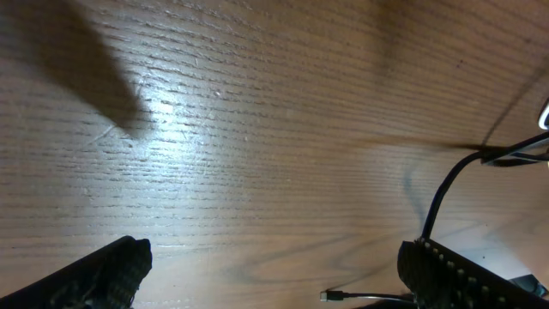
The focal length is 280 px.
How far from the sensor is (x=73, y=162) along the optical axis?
0.106m

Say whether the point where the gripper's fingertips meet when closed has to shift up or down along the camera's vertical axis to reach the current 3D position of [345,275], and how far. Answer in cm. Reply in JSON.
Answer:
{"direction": "down", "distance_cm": 9.2}

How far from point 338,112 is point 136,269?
0.104m

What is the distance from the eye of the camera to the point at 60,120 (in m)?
0.094

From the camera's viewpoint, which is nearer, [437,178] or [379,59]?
[379,59]

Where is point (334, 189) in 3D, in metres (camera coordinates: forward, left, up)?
(0.174, -0.036, -0.021)

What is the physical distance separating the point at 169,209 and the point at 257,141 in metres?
0.058

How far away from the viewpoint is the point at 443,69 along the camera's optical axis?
133 mm

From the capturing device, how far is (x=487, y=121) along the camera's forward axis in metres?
0.176

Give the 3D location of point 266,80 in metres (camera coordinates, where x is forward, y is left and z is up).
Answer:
(0.108, 0.004, 0.029)

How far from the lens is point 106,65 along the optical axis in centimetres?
8.7

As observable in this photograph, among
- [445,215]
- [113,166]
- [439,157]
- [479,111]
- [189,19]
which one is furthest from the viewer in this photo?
[445,215]

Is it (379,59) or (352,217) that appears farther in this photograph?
(352,217)

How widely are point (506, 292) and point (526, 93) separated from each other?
16.2 cm

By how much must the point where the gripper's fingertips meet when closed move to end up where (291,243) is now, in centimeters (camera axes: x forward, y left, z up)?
(10.9, -1.1, -3.1)

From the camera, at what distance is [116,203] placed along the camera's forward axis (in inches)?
5.00

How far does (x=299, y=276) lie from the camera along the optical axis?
253 mm

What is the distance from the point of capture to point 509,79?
154 millimetres

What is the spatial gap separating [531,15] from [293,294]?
10.90 inches

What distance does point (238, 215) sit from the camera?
0.162 m

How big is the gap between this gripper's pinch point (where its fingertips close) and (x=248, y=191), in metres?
0.059

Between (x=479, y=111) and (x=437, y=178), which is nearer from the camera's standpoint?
(x=479, y=111)

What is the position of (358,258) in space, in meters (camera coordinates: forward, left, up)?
(0.268, -0.078, -0.100)

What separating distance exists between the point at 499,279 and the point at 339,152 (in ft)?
0.304

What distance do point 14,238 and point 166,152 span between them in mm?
80

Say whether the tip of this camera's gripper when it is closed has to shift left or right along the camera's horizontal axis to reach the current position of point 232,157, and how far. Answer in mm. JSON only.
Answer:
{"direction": "left", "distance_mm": 20}

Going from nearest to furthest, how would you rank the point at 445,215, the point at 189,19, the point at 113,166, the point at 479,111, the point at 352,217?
the point at 189,19, the point at 113,166, the point at 479,111, the point at 352,217, the point at 445,215
